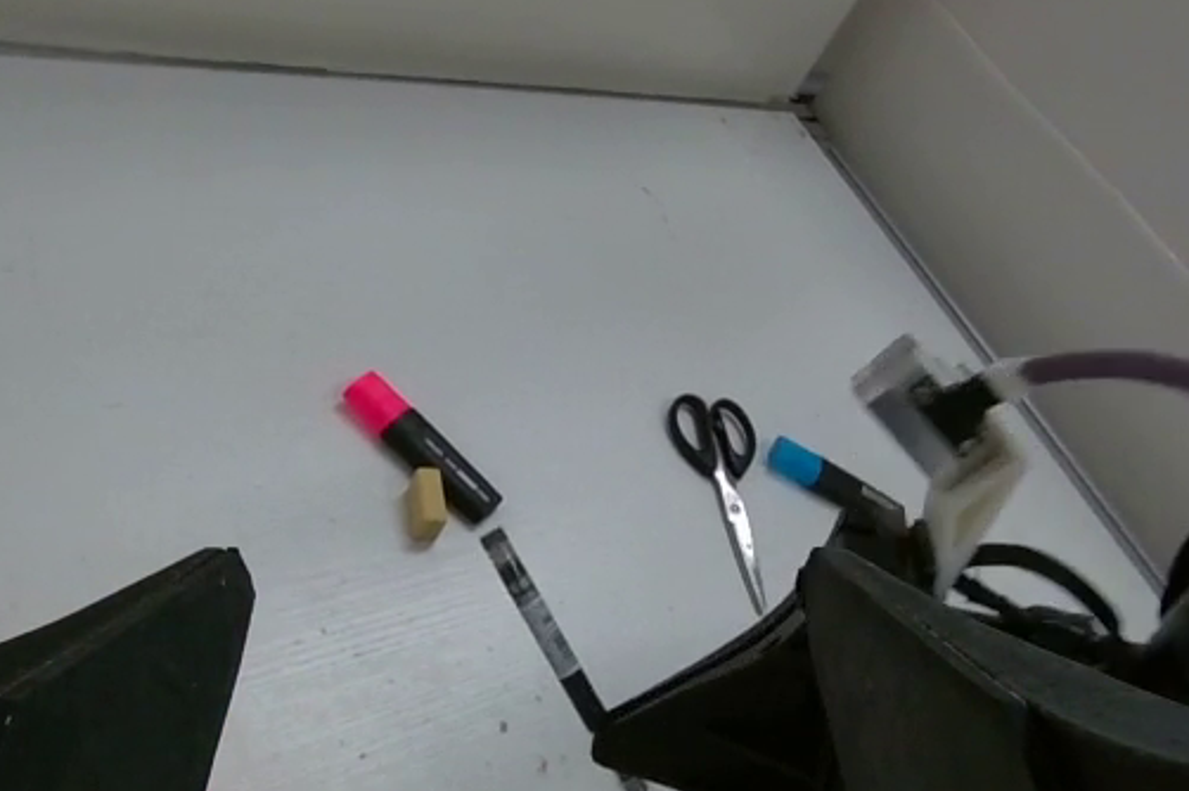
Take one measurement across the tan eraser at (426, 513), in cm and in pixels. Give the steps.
Actual span ≈ 3.9 cm
Edge pixels: (426, 467), (426, 541)
Span in the image = 541 − 467 = 74 px
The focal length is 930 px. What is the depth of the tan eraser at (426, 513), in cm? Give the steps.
Depth = focal length × actual span / span in the image = 930 × 3.9 / 74 = 49.0 cm
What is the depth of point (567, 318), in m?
0.633
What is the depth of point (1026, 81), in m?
0.818
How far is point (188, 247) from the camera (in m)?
0.536
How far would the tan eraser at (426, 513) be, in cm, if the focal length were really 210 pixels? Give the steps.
Depth = focal length × actual span / span in the image = 210 × 3.9 / 74 = 11.1 cm
